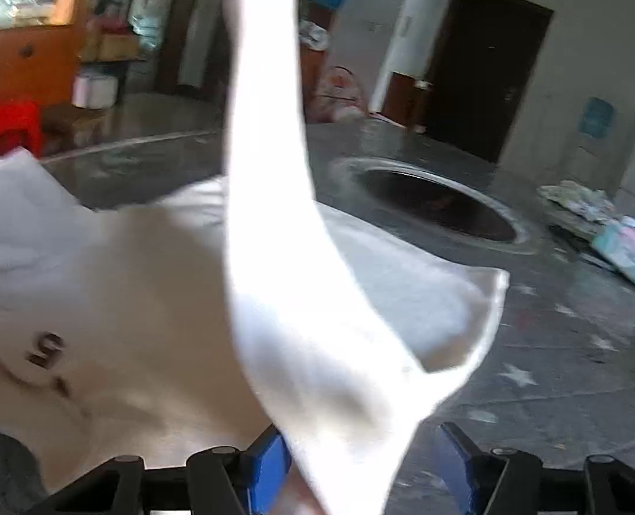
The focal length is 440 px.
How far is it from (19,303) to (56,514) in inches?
7.07

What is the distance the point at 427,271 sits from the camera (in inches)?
13.67

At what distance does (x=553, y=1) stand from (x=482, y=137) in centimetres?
169.2

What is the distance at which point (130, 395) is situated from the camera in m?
0.162

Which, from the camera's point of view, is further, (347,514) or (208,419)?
(208,419)

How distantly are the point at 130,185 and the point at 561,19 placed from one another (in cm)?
451.2

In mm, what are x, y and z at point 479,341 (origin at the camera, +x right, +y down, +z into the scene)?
(104, 52, 266)

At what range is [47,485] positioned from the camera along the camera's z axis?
118mm

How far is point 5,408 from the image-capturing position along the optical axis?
0.135 metres

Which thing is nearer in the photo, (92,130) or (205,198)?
(205,198)

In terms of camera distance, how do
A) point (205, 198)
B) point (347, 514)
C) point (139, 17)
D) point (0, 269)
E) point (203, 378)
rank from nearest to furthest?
1. point (347, 514)
2. point (203, 378)
3. point (0, 269)
4. point (205, 198)
5. point (139, 17)

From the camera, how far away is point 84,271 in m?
0.235

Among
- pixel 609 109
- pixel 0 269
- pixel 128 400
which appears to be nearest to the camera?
pixel 128 400

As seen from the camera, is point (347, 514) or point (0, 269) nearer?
point (347, 514)

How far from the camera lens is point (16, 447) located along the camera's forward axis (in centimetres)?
13.6

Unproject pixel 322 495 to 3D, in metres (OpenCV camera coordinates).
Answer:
(0.000, 0.075, 0.126)

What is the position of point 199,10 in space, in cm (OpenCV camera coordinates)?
(-133.9, -274.4, 417.7)

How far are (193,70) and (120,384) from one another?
4.888 metres

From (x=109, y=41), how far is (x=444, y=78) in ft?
10.702

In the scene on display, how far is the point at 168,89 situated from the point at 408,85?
8.462 feet

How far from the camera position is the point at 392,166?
70.5 centimetres

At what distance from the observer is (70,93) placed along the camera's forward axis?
187.5cm

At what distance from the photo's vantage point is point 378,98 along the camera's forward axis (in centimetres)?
375.6
